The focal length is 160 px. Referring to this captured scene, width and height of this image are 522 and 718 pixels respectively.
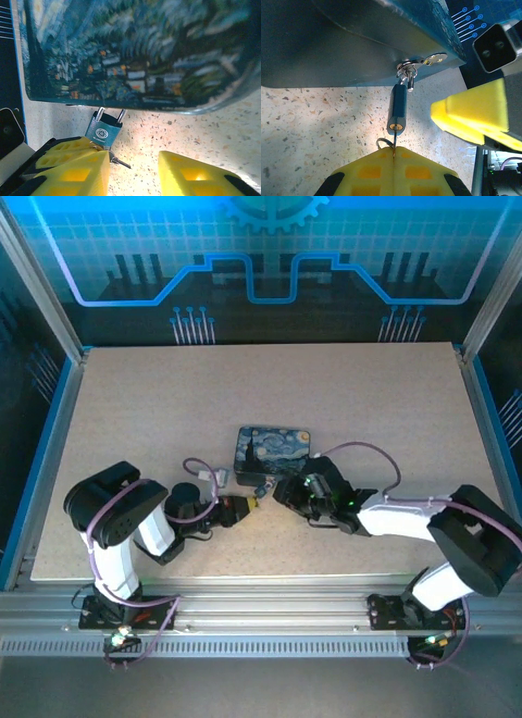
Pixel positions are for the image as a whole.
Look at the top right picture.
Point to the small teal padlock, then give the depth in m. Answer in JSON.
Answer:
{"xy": [399, 107], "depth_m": 0.091}

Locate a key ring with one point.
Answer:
(382, 139)

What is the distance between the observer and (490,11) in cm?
59.0

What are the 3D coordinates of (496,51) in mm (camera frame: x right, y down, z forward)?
(110, -49, 164)

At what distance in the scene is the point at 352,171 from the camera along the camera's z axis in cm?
6.5

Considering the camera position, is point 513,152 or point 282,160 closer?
point 282,160

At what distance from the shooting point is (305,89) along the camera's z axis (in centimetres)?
9.5

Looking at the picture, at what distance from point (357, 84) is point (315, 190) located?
0.236 ft

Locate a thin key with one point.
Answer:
[394,141]

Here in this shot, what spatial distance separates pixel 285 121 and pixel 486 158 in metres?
0.505

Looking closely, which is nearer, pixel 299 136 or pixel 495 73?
pixel 299 136

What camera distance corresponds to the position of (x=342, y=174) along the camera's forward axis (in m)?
0.063

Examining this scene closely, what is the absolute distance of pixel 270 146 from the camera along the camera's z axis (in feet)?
0.239

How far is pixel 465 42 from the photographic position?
65.1 cm

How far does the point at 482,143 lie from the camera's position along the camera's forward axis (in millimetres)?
153

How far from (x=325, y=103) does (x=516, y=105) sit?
0.124 meters

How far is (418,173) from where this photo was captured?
6.7 centimetres

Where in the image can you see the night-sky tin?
(363, 37)

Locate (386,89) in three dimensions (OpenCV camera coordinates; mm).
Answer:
(-5, -8, 164)

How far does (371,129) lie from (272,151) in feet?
0.225

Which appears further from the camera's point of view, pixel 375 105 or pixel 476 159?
pixel 476 159
